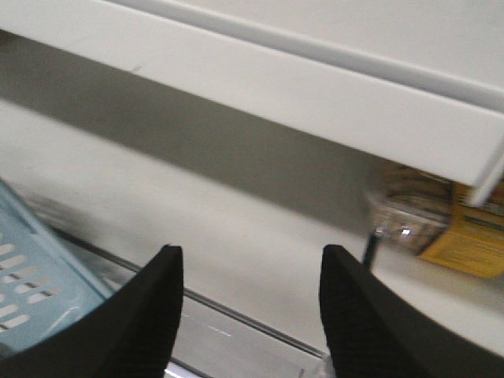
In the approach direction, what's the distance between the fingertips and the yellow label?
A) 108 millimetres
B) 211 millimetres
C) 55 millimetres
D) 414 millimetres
B) 211 millimetres
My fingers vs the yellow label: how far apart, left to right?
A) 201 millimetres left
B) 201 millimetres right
B) 201 millimetres right
